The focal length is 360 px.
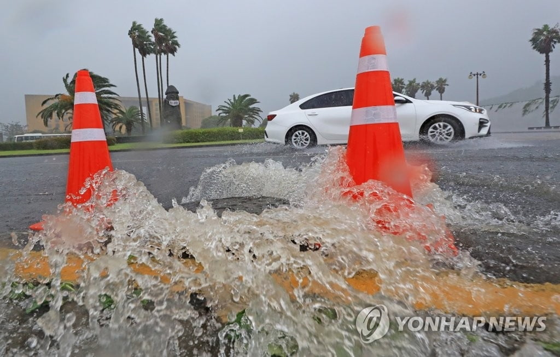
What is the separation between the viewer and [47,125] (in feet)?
115

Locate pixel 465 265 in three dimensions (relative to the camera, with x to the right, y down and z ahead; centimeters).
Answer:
(80, 37, 157)

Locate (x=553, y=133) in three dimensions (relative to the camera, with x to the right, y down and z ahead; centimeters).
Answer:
(956, -158, 1277)

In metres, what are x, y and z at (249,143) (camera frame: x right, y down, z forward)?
(-1.02, -1.18, 12.23)

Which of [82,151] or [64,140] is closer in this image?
[82,151]

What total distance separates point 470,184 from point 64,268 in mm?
3320

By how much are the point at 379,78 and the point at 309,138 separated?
5824 millimetres

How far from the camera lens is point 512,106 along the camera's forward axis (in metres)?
25.1

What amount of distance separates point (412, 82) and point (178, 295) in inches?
2610

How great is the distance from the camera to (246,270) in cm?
142

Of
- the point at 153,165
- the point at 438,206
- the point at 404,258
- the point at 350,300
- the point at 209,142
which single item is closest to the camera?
the point at 350,300

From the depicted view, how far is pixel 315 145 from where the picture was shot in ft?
26.3

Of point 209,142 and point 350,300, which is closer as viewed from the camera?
point 350,300

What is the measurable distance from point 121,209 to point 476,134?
279 inches

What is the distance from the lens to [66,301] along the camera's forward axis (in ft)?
4.71

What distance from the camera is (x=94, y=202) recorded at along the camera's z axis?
233 cm

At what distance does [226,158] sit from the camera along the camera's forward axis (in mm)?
6754

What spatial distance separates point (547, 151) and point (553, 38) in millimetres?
40019

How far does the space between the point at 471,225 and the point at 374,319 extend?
1316 millimetres

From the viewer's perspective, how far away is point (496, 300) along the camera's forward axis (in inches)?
49.3

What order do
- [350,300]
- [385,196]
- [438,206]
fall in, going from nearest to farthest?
[350,300] → [385,196] → [438,206]

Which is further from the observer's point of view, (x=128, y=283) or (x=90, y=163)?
(x=90, y=163)

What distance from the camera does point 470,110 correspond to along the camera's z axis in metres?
7.20
